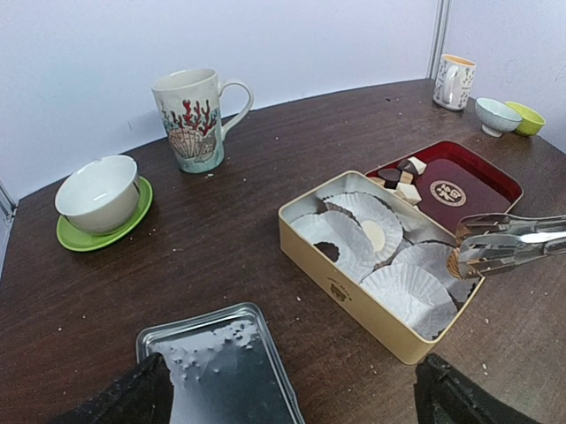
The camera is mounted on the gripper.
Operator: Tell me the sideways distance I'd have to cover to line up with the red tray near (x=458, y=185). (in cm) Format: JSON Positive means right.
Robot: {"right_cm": 24.5}
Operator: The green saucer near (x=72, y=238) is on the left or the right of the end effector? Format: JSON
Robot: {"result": "left"}
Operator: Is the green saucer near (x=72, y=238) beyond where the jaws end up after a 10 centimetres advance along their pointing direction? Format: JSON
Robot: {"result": true}
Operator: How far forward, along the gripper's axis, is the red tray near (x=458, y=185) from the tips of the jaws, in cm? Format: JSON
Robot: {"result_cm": 32.0}
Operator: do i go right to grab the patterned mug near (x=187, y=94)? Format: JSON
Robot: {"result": false}
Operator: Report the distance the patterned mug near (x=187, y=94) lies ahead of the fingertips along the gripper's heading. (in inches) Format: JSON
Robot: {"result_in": 11.9}
